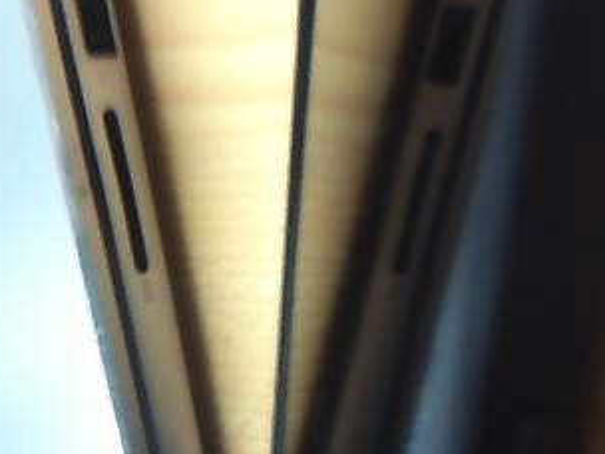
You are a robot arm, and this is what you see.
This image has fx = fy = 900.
Operator: The spot at (84, 401) and the spot at (309, 106): which of them is farther from the lens?
Robot: spot at (84, 401)
Operator: The spot at (176, 42) and the spot at (351, 120): which of them is farther from the lens?
Robot: spot at (176, 42)
Operator: Guess how far the spot at (42, 379) is from the lens. Report lengths in m. Just the number.
Robot: 0.162
Operator: Depth reading at the spot at (40, 48)? Report lengths in m. Just the number.
Robot: 0.144
